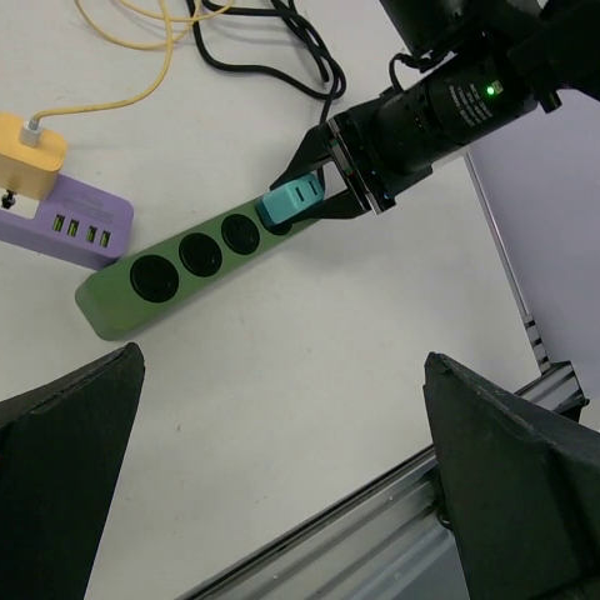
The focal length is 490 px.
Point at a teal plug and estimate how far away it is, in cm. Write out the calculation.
Position in the image: (288, 200)
Edges: (260, 216), (320, 185)
Span in the image = √((320 - 260)² + (216 - 185)²) = 68 px
Physical span ≈ 6.0 cm
Distance from the camera = focal length × physical span / span in the image = 490 × 6.0 / 68 = 43.2 cm
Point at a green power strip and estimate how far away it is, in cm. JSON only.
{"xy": [124, 296], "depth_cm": 34.4}
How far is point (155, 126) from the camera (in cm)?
43.0
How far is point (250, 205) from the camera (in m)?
0.43
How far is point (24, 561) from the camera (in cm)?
8.7
